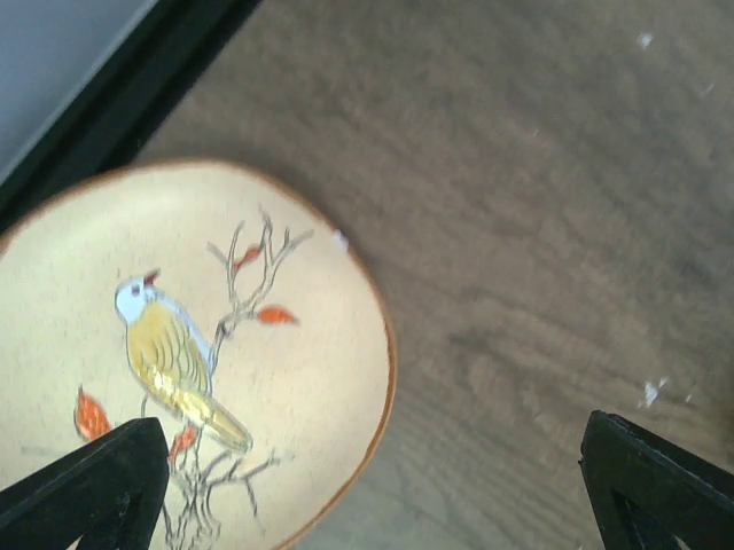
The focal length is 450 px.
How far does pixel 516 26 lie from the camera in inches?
11.56

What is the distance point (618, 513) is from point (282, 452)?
7.33 inches

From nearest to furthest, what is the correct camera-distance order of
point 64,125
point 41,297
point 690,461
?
point 690,461
point 41,297
point 64,125

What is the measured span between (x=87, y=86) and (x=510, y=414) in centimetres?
31.5

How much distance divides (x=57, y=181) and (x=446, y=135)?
0.223 meters

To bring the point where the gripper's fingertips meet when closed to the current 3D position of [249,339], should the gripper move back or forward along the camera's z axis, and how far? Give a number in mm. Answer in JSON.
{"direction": "forward", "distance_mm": 140}

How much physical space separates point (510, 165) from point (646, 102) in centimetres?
12.0

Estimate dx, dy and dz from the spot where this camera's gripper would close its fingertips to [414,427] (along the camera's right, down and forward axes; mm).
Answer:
(25, 54, 171)

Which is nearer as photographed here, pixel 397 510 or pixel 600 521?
pixel 600 521

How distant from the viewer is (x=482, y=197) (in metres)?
0.282

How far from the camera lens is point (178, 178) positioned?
0.219 m

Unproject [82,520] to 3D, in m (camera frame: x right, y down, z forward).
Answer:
(-0.044, 0.037, 0.068)

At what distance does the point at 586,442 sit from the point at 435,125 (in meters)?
0.225

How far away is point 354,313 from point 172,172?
114mm

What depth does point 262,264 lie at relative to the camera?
23.7cm

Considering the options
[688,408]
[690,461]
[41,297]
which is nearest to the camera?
[690,461]

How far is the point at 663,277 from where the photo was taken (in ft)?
1.022

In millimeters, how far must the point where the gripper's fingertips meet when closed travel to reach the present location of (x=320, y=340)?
149

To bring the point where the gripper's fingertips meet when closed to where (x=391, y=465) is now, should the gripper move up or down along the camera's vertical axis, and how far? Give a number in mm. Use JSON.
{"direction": "down", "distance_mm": 75}

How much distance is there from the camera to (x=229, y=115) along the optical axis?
0.249 metres

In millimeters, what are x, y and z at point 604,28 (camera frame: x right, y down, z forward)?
(163, -175, 309)

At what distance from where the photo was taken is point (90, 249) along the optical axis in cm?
21.4

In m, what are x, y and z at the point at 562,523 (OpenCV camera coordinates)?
(0.123, 0.157, 0.286)

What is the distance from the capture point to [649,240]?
12.21 inches

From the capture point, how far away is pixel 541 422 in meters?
0.285

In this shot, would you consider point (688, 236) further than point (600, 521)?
Yes

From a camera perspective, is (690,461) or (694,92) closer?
(690,461)
